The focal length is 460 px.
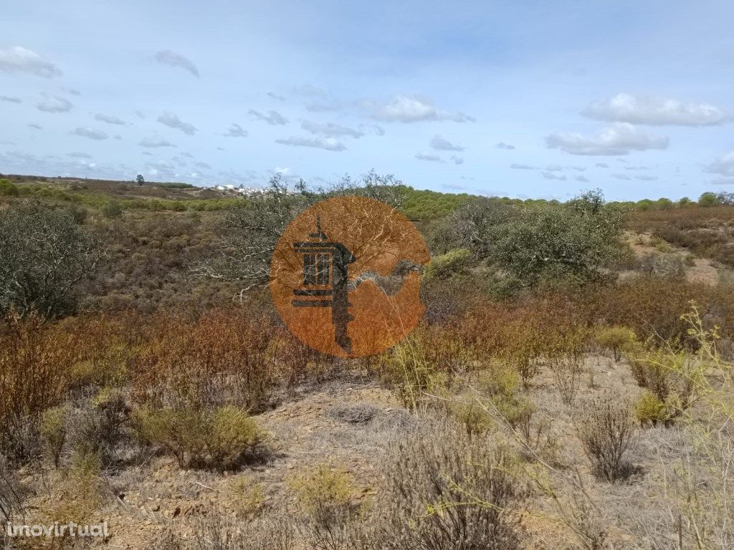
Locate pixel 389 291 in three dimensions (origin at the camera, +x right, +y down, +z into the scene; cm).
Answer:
(56, 41, 1138)

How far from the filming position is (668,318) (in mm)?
7688

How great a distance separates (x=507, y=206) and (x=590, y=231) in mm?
8158

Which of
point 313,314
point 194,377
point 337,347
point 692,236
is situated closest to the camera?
point 194,377

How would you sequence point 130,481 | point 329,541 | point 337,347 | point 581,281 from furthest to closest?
1. point 581,281
2. point 337,347
3. point 130,481
4. point 329,541

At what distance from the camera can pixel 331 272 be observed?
8.34 m

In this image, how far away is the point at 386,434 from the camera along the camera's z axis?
164 inches

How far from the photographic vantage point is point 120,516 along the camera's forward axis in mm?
3062

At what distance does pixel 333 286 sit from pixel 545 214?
8.20 metres

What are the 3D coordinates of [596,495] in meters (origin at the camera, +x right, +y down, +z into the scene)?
(1.61, 1.55, 3.23)

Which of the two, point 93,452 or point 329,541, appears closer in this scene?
point 329,541

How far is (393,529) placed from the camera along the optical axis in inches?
94.1

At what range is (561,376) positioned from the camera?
5.86 meters

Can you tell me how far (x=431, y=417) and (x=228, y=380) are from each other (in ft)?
9.61

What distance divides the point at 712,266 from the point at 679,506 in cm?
2094

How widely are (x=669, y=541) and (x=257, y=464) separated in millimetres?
2856

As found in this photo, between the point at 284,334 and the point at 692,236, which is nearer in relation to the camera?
the point at 284,334

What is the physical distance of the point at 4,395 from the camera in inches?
148

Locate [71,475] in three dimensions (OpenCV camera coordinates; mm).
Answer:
(-2135, 1452, 3338)

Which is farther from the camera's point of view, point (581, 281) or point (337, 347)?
point (581, 281)

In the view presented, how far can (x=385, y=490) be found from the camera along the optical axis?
104 inches

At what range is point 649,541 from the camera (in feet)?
7.07

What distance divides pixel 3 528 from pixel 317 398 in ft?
9.88
